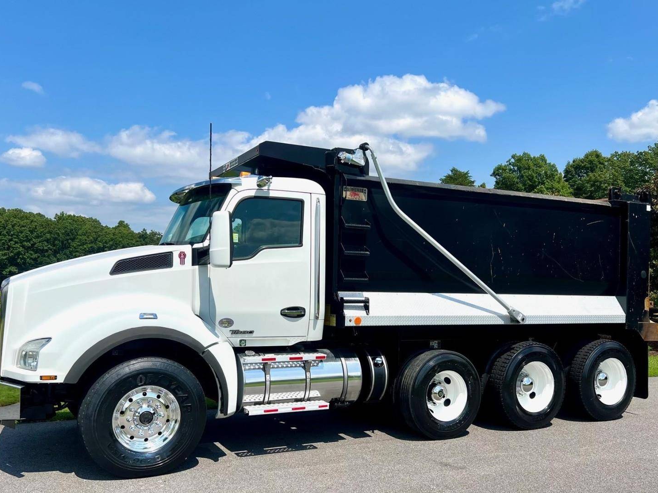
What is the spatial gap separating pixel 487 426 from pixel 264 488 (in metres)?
3.67

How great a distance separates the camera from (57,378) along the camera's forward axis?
5311 millimetres

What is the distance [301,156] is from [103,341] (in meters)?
2.90

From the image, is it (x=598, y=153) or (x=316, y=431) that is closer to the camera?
(x=316, y=431)

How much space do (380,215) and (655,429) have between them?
177 inches

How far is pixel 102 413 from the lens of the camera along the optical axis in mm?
5343

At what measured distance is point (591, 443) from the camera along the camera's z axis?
6937 millimetres

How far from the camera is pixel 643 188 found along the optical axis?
20.6 metres

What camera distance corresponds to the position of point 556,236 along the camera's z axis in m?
8.27

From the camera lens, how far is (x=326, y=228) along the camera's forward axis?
6883 mm

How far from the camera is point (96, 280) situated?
5788 millimetres

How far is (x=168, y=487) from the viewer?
5231mm

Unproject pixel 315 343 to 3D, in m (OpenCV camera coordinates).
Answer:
(-0.16, 1.14, 7.08)

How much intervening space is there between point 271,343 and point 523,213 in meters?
3.83

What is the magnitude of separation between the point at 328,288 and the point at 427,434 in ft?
6.64

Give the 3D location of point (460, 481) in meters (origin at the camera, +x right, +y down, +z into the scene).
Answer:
(1.18, 2.12, 5.45)

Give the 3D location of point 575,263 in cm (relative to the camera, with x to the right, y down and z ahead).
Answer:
(341, 23, 841)

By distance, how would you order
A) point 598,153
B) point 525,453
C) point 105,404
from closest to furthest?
point 105,404 < point 525,453 < point 598,153

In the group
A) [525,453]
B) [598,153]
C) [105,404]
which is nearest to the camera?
[105,404]

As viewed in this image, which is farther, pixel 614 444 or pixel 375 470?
pixel 614 444

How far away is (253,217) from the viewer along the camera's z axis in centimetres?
644

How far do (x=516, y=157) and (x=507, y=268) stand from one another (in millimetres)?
68614

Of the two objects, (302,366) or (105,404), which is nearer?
(105,404)
